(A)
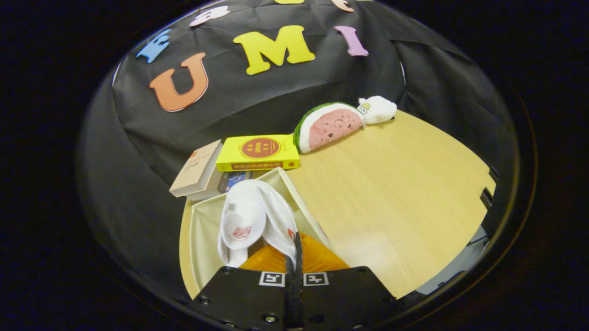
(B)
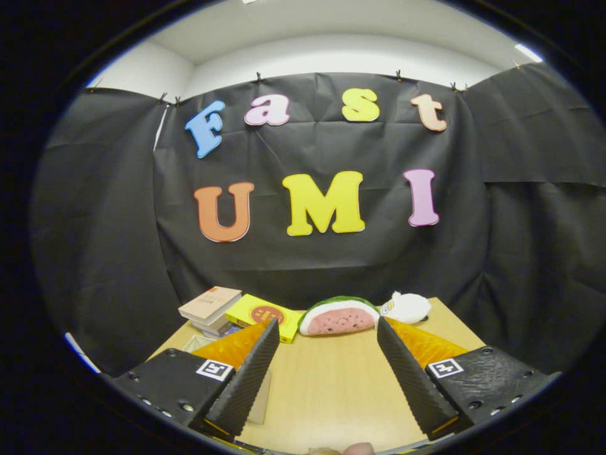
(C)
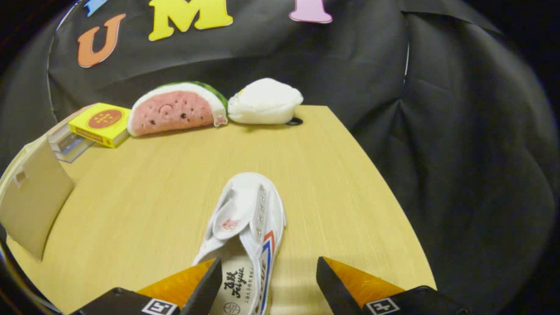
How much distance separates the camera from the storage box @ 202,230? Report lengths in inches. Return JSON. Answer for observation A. {"answer_in": 8}
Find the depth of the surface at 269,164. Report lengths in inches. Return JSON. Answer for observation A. {"answer_in": 17}
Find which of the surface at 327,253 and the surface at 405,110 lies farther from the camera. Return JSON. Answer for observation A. {"answer": "surface at 405,110"}
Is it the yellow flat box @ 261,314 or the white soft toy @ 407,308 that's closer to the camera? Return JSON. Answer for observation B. {"answer": "white soft toy"}
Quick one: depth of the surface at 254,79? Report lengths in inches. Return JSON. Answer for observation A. {"answer_in": 21}
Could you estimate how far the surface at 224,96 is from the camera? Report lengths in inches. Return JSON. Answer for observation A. {"answer_in": 21}
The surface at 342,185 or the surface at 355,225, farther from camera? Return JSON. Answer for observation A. {"answer": "surface at 342,185"}
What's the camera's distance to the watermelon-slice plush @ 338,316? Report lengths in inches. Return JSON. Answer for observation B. {"answer_in": 24}
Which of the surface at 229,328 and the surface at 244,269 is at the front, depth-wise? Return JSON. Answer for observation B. {"answer": "surface at 229,328"}
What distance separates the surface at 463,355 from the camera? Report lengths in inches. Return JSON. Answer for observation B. {"answer_in": 2}
